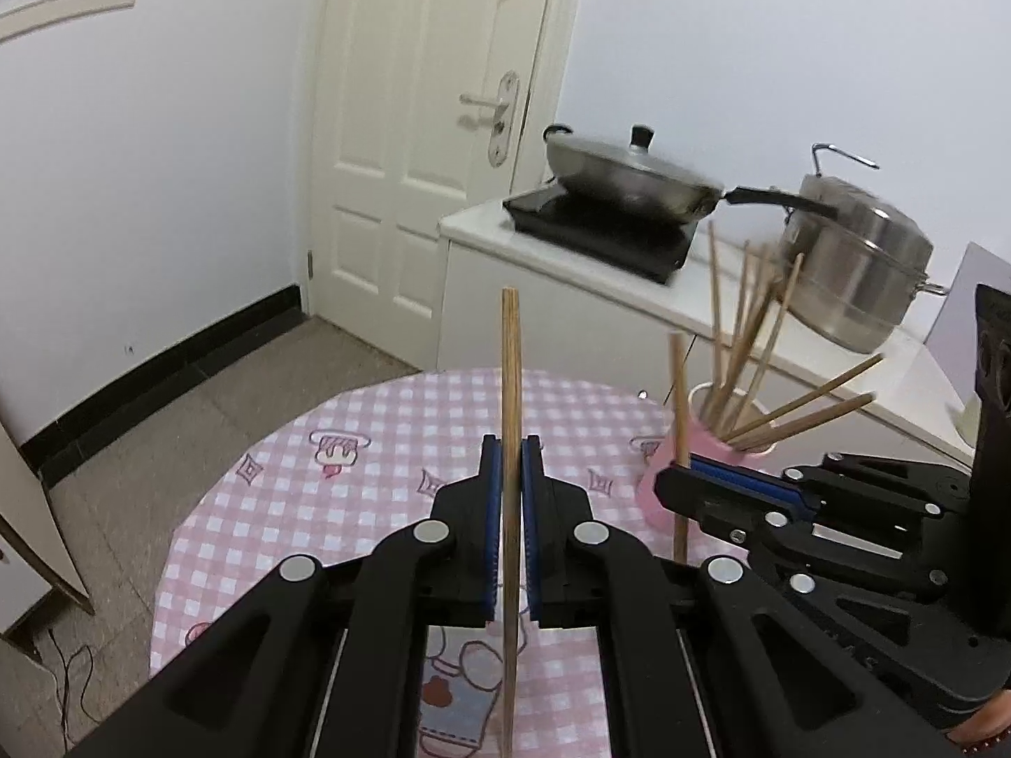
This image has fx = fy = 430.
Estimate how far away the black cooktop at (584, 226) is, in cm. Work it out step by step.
Actual span: about 28.0 cm
Endpoints: (503, 204), (686, 255)
Apparent span = sqrt((686 - 503)^2 + (255 - 204)^2) = 190 px
Distance from the camera = focal length * actual span / apparent span = 430 * 28.0 / 190 = 63.4 cm
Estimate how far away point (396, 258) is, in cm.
137.5
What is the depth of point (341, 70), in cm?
114.5
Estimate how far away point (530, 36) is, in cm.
87.0
